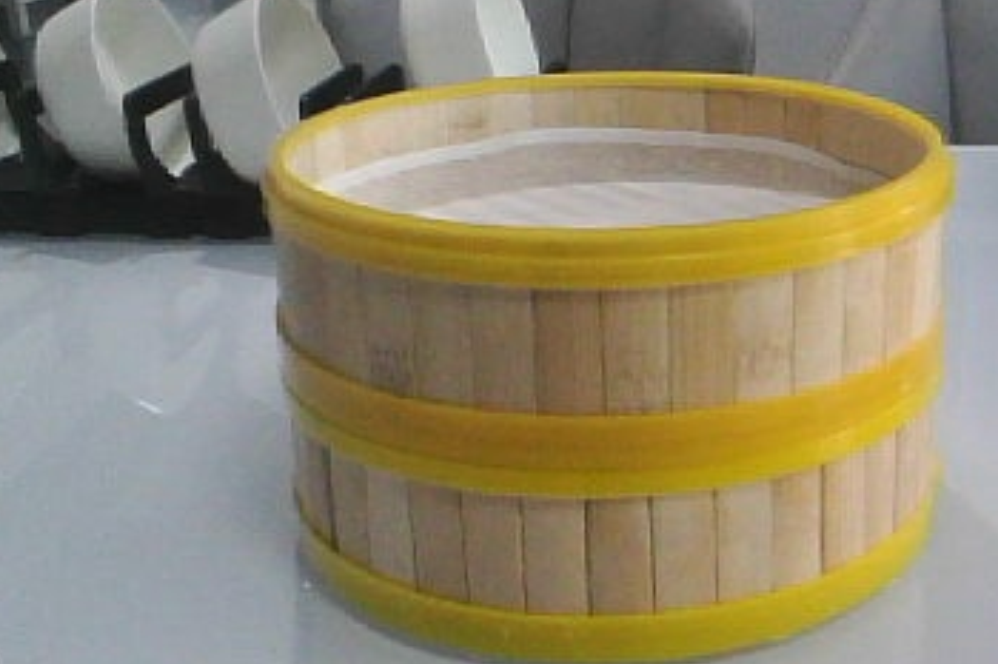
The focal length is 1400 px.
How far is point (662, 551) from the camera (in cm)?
38.9
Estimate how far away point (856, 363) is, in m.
0.398
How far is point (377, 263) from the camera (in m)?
0.373
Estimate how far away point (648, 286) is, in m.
0.362
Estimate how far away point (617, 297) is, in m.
0.362
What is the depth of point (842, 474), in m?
0.407
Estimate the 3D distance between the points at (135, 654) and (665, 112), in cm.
28.2
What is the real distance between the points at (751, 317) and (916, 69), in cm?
73.8
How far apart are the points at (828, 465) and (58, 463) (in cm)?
31.1
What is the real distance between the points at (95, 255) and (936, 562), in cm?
52.8
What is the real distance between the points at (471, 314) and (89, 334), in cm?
37.0
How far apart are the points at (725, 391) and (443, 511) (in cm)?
8.7
